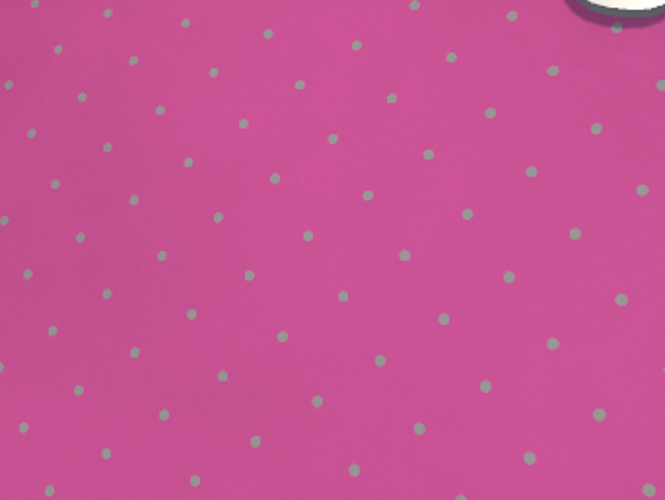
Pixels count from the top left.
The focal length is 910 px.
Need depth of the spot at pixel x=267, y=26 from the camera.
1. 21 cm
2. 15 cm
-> 2.
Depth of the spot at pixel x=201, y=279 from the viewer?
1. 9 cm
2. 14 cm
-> 2.
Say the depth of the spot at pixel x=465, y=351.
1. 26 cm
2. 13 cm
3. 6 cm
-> 2.
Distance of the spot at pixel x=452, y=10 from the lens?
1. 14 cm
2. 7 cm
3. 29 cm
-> 1.
